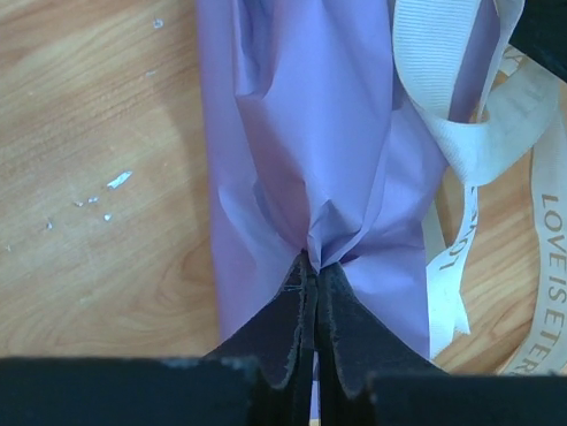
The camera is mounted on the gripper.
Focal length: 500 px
Q1. Relative to the camera, is the spot at pixel (514,324) nearer than the spot at pixel (391,0)?
A1. no

Q2. Relative to the camera, is the spot at pixel (328,54) nearer than the spot at pixel (263,402)?
A2. no

Q3. Relative to the camera, is the spot at pixel (268,255) nearer than the spot at pixel (54,173)?
A3. yes

Q4. Work out how far the spot at pixel (360,198) is from the camera's viewpoint. [cm] Roughly is fine.
A4. 12 centimeters

Q5. How far apart, point to point, are the spot at pixel (391,0) and the spot at pixel (263,402) in cm? Roughly is fine.
A5. 13 centimeters

